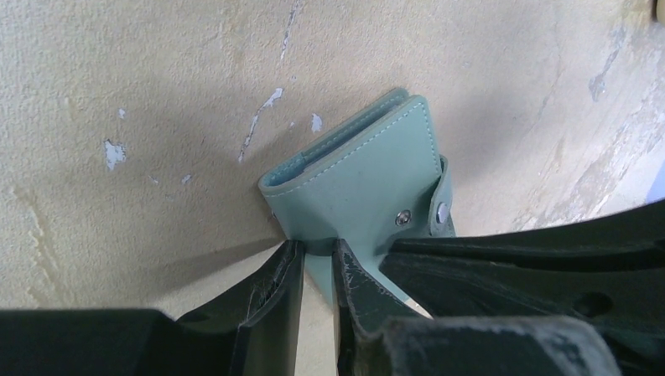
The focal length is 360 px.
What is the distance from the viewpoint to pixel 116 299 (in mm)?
123

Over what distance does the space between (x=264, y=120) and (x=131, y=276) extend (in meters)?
0.071

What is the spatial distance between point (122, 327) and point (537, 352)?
36mm

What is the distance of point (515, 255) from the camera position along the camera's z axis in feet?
0.415

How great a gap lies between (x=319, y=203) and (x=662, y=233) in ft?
0.346

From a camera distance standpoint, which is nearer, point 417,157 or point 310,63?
point 310,63

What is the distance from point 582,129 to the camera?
0.994 ft

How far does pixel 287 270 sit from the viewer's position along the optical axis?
0.353 feet

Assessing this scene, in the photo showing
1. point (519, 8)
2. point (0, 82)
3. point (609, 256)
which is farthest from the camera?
point (519, 8)

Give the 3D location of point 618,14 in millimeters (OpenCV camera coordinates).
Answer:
(211, -128, 261)

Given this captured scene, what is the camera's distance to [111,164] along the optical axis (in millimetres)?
107

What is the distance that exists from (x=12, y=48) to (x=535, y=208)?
0.340 metres

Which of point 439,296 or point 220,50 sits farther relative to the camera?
point 439,296

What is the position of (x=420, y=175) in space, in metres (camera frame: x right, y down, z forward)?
(0.039, -0.006, 0.161)

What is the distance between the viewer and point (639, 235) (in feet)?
0.345

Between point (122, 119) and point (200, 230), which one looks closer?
point (122, 119)

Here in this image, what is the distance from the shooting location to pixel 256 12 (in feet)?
0.374

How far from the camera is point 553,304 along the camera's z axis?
104 mm

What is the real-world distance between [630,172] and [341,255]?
497mm

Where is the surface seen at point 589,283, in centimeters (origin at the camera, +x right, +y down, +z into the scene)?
(7.5, 2.8, 10.3)

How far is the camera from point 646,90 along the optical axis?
363mm

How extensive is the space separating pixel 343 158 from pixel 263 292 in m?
0.062

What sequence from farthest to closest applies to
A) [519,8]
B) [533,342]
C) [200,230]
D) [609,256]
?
[519,8], [200,230], [609,256], [533,342]
